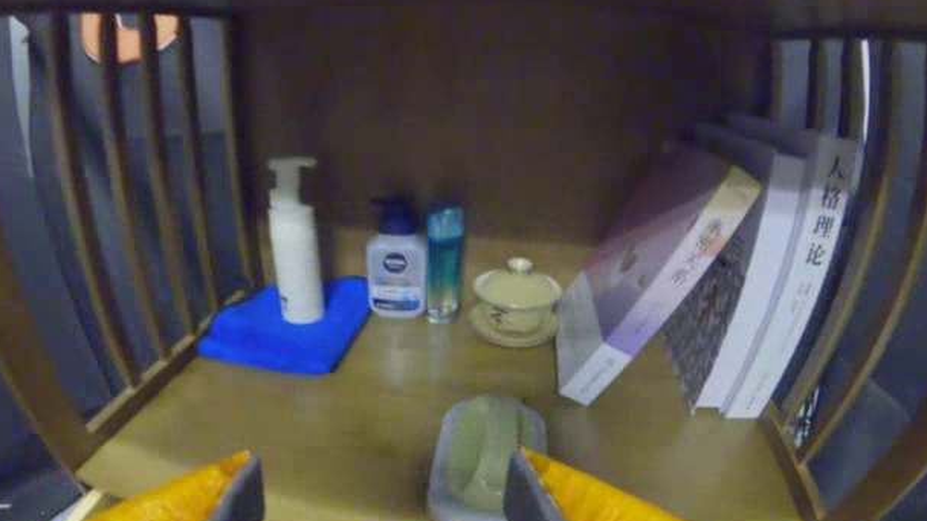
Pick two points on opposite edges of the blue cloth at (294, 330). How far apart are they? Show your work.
Actual size: about 15.9 cm
Opposite edges: (200, 340), (363, 323)
Apparent size = sqrt((363 - 200)^2 + (340 - 323)^2) = 164 px
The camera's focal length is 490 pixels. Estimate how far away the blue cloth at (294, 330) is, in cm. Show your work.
Depth = focal length * actual size / apparent size = 490 * 15.9 / 164 = 47.5 cm
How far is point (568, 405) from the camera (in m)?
0.370
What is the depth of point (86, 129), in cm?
82.3
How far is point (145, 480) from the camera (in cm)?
28.5
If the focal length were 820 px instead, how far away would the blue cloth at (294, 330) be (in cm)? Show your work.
Depth = focal length * actual size / apparent size = 820 * 15.9 / 164 = 79.5 cm
